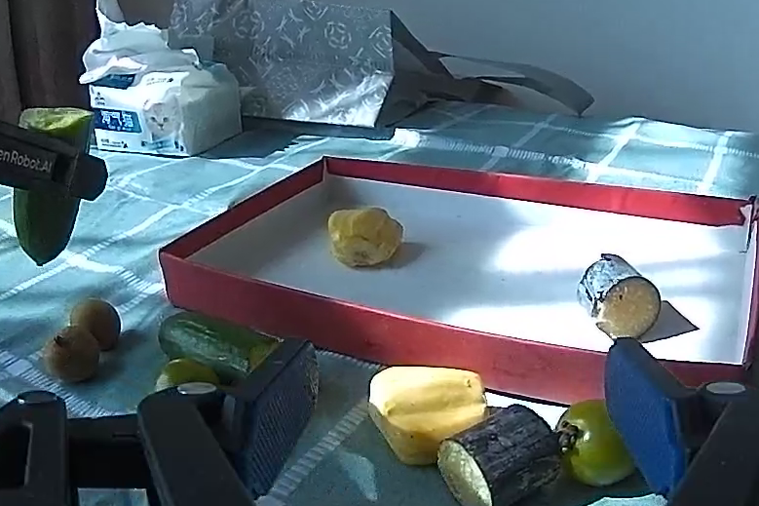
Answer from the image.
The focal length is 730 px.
### Which way should the silver-skinned chunk seen at (621, 294) slide to get farther from the centre of the photo, right or left?
Right.

### Which image half, left or right, should the arm drop a lid in so it is on the other side from the dark-skinned chunk seen at (501, 460)?
Left.

### Because of the tissue pack, which side of the frame is the safe lane, left or right?
Right.

### With 12 o'clock as straight ahead, which is closer to the direction of the silver-skinned chunk seen at (621, 294) for a viewer at the camera looking where it looks: 3 o'clock or 9 o'clock?
3 o'clock.

### If this photo were mirrored by mistake, on which side of the dark-skinned chunk seen at (501, 460) would the tissue pack appear, right or left?
Right.

### If depth is the z coordinate along the optical axis, pointing away from the lens, is the depth of the silver-skinned chunk seen at (621, 294) lower than that of the tissue pack?
Yes.

